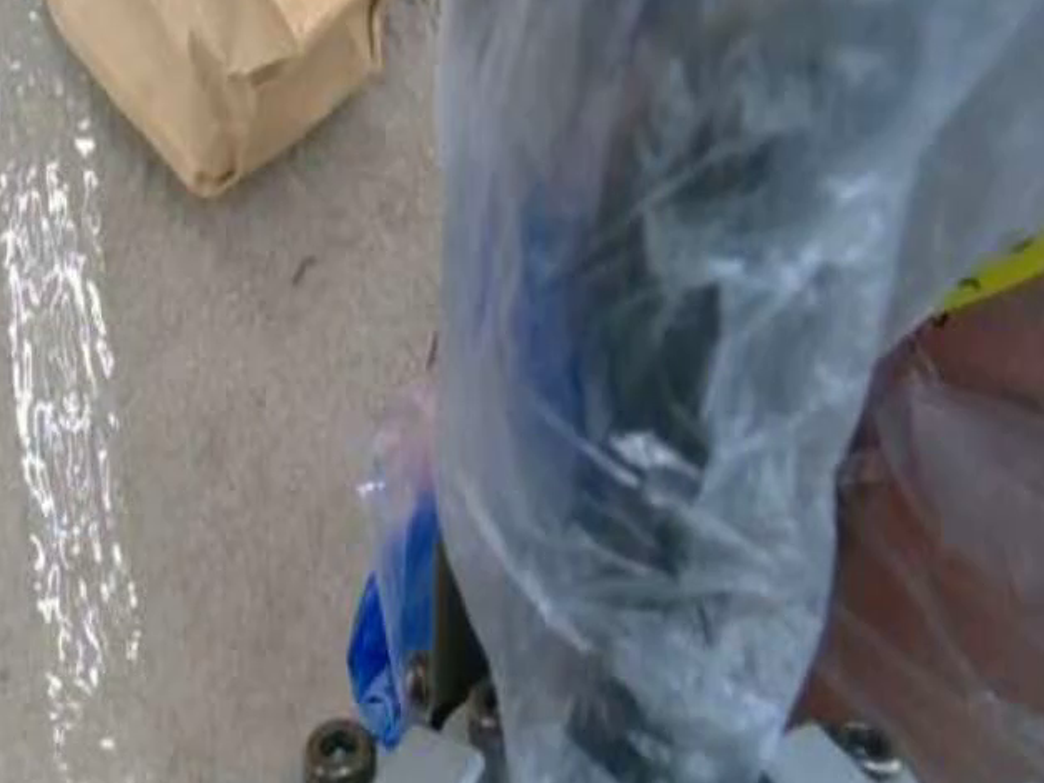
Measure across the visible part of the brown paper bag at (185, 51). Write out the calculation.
Real size ≈ 12.8 cm
Edges: (73, 51), (381, 51)
Size in pixels = 381 − 73 = 308 px
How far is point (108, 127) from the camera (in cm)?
35.6
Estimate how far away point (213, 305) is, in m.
0.37
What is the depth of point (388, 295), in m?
0.39
